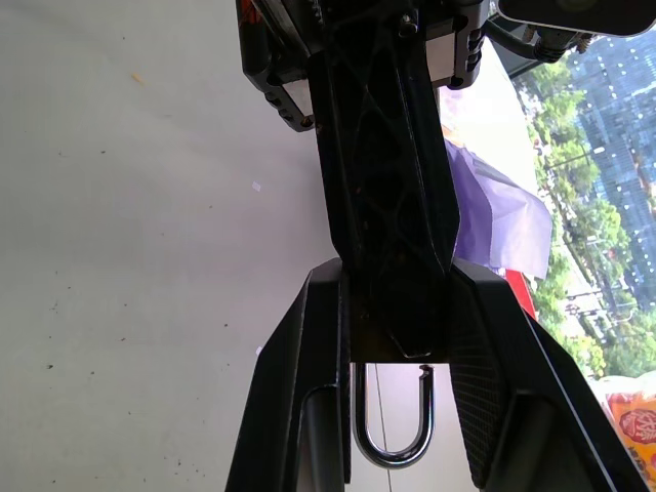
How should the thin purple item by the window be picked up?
Gently, by pinching an edge.
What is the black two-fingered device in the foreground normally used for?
It is used for gripping and picking up objects.
camera distance: the silvery shackle at (395, 459) less than the surface at (134, 137)? Yes or no?
Yes
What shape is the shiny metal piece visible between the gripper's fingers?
It is a curved U shape.
